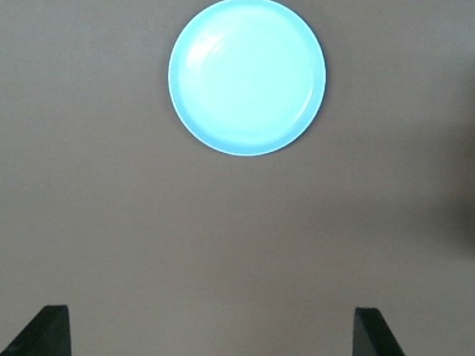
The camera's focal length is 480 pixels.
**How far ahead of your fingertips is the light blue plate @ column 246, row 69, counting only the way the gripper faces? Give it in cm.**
Around 42.6 cm forward.

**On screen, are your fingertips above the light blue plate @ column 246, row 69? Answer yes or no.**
No.

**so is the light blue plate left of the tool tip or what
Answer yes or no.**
no

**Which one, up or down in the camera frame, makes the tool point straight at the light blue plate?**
Up, in its own frame.

